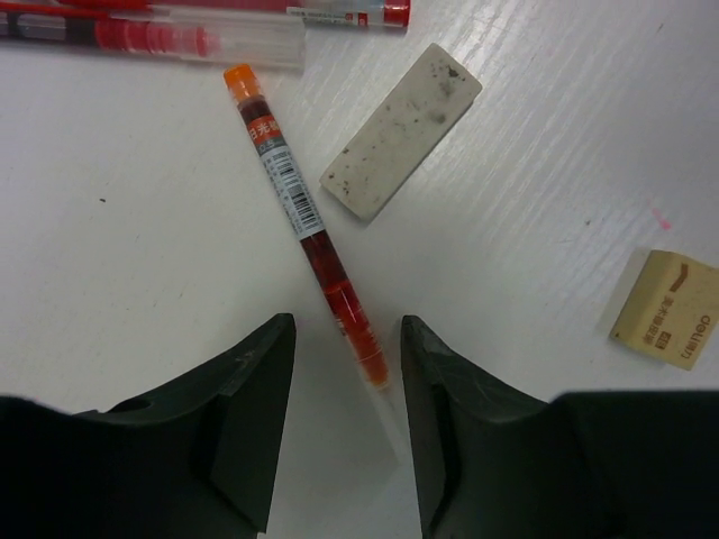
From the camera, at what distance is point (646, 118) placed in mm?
135

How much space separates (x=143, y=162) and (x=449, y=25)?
110mm

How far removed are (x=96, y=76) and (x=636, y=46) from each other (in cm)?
17.4

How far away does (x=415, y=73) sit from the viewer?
0.13m

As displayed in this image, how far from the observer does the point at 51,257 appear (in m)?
0.16

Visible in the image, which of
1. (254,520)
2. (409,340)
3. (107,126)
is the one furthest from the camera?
(107,126)

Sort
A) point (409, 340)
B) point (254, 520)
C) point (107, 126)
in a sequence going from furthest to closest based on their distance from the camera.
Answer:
point (107, 126), point (409, 340), point (254, 520)

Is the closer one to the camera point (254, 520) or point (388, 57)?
point (254, 520)

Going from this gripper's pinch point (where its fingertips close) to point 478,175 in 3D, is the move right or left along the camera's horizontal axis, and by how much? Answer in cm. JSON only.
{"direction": "right", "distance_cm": 4.3}

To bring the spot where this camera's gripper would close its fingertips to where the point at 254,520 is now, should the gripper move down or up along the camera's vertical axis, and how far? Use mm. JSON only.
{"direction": "down", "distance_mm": 35}

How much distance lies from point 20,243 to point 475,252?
161 mm

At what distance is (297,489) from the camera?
163 mm

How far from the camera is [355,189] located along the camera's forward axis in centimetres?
13.7

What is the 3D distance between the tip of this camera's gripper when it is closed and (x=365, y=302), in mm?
10

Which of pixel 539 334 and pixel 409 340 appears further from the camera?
pixel 539 334

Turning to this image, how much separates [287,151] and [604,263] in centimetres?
11.0

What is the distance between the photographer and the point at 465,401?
0.07 m

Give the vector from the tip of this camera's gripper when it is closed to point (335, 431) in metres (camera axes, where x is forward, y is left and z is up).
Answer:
(0.009, 0.004, -0.040)

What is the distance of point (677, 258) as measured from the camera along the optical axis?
131mm

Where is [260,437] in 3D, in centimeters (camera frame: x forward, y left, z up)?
(9.6, 2.3, -3.6)

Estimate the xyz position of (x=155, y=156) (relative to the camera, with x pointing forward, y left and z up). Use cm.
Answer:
(14.8, 7.0, 4.0)

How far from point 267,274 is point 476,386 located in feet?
0.29

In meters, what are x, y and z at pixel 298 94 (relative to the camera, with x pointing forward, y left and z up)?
(0.142, 0.021, 0.059)

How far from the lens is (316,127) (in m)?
0.14

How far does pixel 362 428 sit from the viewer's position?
0.16 m

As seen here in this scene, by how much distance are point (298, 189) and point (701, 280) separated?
12.7cm
